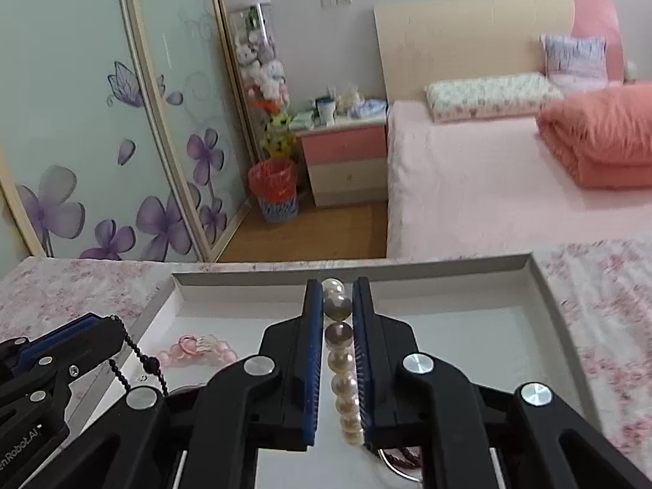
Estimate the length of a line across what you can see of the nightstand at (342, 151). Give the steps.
Physical size ≈ 46.7 cm
Endpoints: (339, 116), (347, 204)
Size in the image = √((347 - 339)² + (204 - 116)²) = 88 px
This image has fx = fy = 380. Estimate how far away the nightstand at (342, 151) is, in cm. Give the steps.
Depth = focal length · physical size / size in the image = 380 · 46.7 / 88 = 201.7 cm
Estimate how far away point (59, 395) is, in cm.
9.7
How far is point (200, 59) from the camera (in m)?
1.81
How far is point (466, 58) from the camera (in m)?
1.92
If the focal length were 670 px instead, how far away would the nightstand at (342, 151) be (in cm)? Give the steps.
Depth = focal length · physical size / size in the image = 670 · 46.7 / 88 = 355.6 cm
